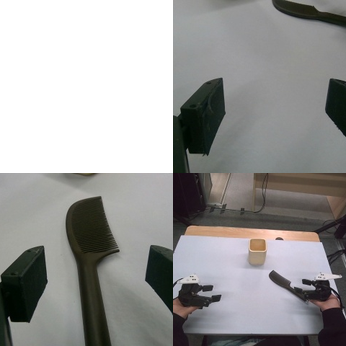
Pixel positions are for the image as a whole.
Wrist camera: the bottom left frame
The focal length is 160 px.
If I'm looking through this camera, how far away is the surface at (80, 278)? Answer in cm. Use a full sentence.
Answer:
The estimated depth of the surface at (80, 278) from the camera is 15.2 centimetres.
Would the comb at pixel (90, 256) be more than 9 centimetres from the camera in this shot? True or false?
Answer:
true
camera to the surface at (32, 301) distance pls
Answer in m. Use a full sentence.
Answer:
The camera sees the surface at (32, 301) at a depth of 0.078 metres.
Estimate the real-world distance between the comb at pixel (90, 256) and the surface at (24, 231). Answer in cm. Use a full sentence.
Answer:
A string stretched from the comb at pixel (90, 256) to the surface at (24, 231) would measure 11.6 centimetres.
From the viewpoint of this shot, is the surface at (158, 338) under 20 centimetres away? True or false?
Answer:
true
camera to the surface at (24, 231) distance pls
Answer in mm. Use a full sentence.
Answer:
Looking through the camera, the surface at (24, 231) is about 219 millimetres away.
